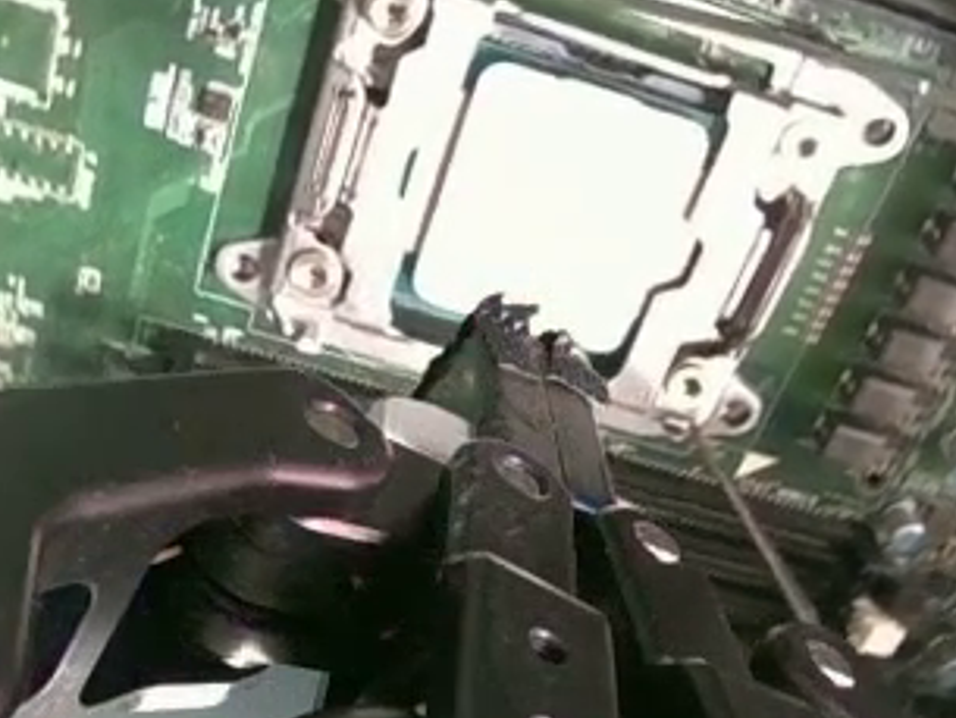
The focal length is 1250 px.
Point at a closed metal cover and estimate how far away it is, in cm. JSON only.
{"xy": [346, 155], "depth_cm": 20.2}
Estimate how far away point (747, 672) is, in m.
0.11
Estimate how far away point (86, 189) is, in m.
0.21
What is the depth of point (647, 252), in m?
0.21
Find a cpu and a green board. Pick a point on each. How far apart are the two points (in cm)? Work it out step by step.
Cpu: pixel (565, 199), depth ≈ 20.2 cm
Green board: pixel (23, 58), depth ≈ 20.0 cm
Offset across the image ≈ 9.1 cm
Depth offset = 20.2 - 20.0 = 0.2 cm
Total distance = sqrt(offset across the image^2 + depth offset^2) = sqrt(9.1^2 + 0.2^2) = 9.1 cm
